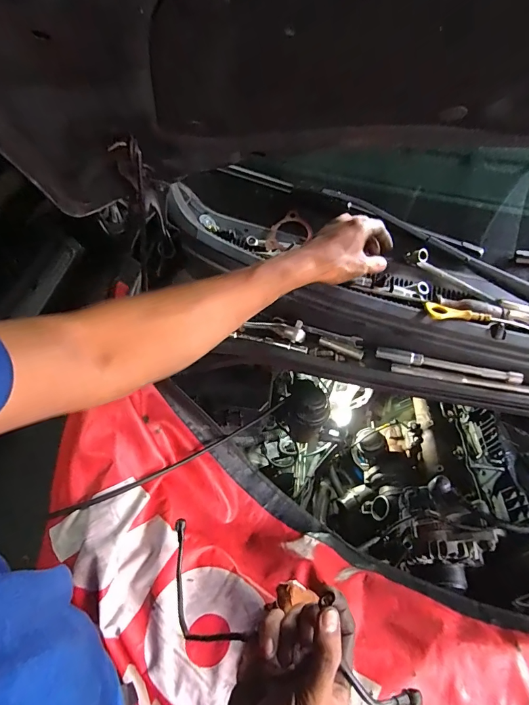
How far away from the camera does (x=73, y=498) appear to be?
1.794 ft

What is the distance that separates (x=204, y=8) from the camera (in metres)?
0.220

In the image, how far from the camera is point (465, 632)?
46.2cm

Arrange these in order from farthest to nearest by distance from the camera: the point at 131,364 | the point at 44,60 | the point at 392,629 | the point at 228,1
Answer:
1. the point at 392,629
2. the point at 131,364
3. the point at 44,60
4. the point at 228,1

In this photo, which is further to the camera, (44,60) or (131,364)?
(131,364)

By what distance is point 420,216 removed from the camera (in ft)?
2.161

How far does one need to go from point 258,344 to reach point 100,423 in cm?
25.1

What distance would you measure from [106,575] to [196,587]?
0.386ft

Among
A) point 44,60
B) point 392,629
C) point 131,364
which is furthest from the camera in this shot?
point 392,629

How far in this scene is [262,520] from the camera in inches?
24.67

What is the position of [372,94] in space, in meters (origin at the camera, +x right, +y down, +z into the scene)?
(0.090, -0.209, 0.321)

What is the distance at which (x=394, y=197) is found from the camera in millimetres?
634

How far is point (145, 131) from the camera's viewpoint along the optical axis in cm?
38.0

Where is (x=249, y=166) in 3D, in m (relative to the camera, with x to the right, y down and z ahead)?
(-0.021, -0.295, 0.641)

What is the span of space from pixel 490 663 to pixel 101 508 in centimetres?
54.4

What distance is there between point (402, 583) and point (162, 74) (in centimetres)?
67.5

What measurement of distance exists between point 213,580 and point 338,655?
27.7cm

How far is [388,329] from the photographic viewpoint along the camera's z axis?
0.530 metres

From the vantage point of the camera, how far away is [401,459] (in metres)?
0.913

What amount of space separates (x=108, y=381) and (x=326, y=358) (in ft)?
0.954

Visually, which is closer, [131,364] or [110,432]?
[131,364]

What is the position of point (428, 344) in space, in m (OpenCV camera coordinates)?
(0.229, -0.009, 0.517)

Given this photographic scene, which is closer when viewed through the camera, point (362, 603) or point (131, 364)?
point (131, 364)
